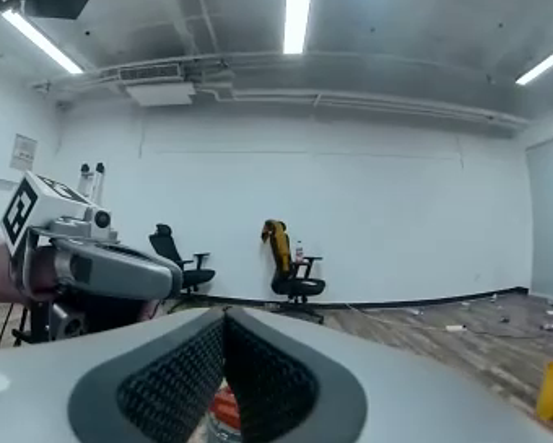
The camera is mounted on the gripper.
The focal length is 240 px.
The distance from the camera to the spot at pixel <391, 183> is 3.53 metres.
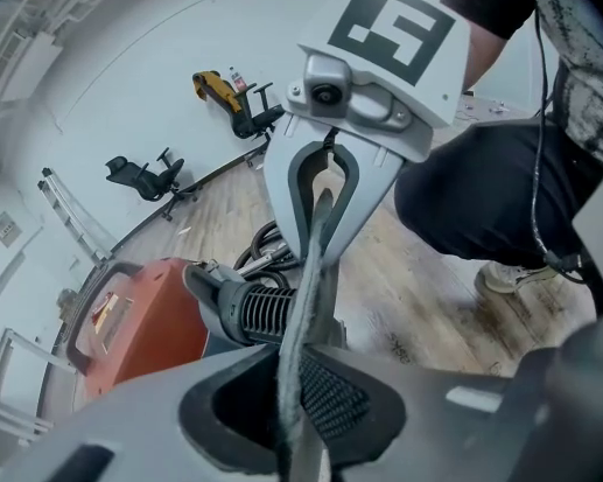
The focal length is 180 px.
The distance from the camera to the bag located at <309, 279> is 0.13 metres.
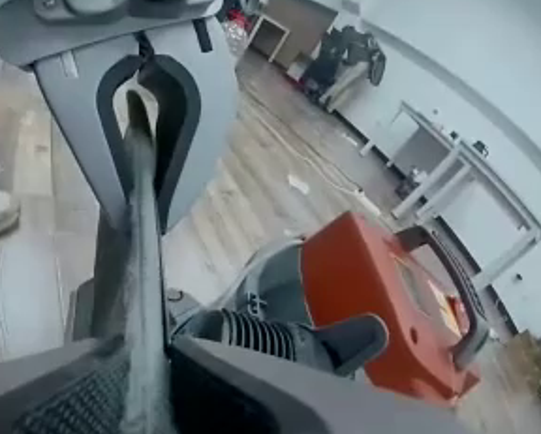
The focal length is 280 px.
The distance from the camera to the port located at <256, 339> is 0.17 metres.
